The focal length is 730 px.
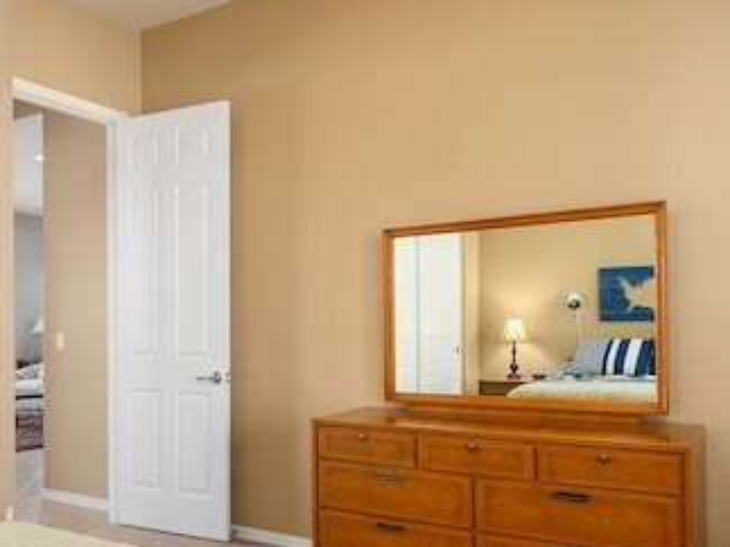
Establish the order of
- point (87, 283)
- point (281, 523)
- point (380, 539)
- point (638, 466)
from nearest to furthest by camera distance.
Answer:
point (638, 466) < point (380, 539) < point (281, 523) < point (87, 283)

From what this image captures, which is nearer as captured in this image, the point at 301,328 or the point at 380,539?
the point at 380,539

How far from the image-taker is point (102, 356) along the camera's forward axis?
4551mm

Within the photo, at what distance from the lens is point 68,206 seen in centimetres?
483

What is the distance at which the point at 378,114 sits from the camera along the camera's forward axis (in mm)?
3631

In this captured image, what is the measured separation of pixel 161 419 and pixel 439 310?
1.75 m

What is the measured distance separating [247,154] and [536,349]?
192 centimetres

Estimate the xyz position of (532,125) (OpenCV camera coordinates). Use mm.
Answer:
(702, -613, 3244)

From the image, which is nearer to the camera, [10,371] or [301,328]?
[10,371]

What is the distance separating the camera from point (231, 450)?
3.92m

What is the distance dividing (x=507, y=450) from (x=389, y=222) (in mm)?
1325

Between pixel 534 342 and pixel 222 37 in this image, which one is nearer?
pixel 534 342

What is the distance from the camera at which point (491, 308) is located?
3.19 metres

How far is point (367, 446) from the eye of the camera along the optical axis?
9.70 feet

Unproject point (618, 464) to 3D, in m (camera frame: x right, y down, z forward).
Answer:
(0.85, 0.65, 2.45)

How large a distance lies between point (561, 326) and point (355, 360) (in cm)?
104

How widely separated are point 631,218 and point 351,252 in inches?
51.7

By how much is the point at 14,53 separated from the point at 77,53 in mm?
409

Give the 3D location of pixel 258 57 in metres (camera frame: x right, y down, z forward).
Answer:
(-0.58, -1.13, 4.03)

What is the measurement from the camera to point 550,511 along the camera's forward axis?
2.55m

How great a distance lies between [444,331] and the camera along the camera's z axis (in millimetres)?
3318

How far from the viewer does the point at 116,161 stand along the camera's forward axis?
4.28 metres

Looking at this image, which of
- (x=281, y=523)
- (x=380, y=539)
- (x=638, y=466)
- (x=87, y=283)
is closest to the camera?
(x=638, y=466)
